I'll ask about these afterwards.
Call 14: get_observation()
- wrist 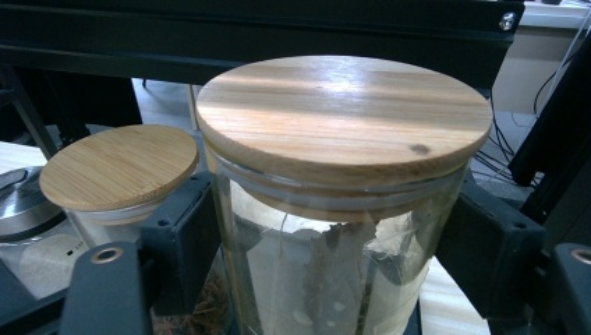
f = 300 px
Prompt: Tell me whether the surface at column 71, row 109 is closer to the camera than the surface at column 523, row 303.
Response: no

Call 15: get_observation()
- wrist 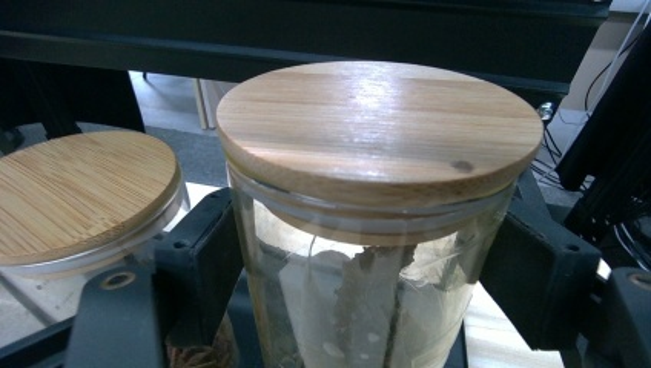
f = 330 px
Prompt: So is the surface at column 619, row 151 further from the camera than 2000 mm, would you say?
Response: no

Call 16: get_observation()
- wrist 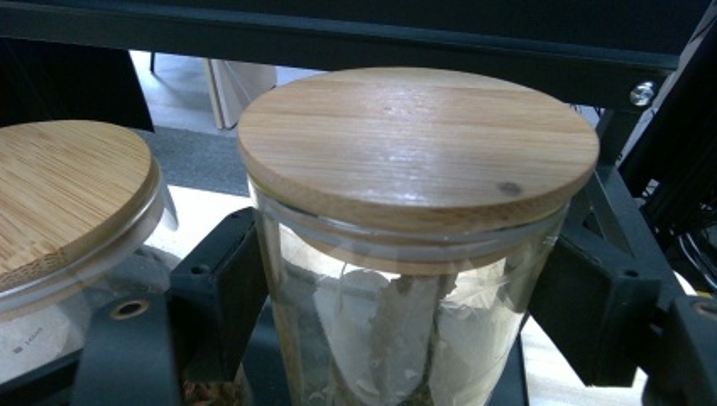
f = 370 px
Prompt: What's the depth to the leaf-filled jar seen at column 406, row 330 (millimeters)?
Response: Around 60 mm.

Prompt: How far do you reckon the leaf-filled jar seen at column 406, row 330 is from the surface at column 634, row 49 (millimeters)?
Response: It's about 131 mm.

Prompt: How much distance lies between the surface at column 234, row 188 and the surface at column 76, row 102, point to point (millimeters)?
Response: Around 592 mm, point to point.

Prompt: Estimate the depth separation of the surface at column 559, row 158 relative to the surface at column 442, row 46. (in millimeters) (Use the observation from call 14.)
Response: 859 mm.

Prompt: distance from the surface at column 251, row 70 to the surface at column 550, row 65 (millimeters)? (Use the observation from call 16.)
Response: The distance is about 1806 mm.

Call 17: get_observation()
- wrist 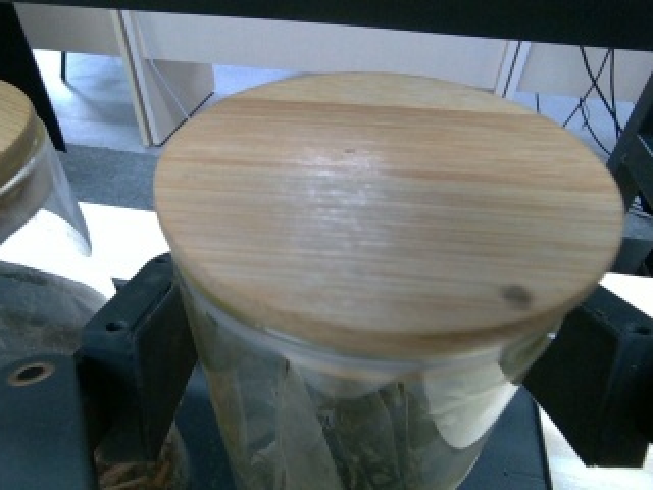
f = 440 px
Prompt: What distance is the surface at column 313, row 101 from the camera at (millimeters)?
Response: The camera is 70 mm from the surface at column 313, row 101.

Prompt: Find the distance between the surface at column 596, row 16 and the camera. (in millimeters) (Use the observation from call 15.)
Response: Close to 131 mm.

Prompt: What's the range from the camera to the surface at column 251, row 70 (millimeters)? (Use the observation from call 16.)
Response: About 1740 mm from the camera.

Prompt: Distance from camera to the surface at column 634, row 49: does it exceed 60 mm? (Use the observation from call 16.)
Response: yes

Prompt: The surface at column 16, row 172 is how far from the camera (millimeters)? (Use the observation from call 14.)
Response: Approximately 208 mm.

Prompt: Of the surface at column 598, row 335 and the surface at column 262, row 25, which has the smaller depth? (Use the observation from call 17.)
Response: It's the surface at column 598, row 335.

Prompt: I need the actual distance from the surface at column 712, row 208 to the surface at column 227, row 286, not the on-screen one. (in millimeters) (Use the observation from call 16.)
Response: Roughly 1405 mm in a straight line.

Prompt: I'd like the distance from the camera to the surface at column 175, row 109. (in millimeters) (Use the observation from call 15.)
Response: Estimated at 1879 mm.

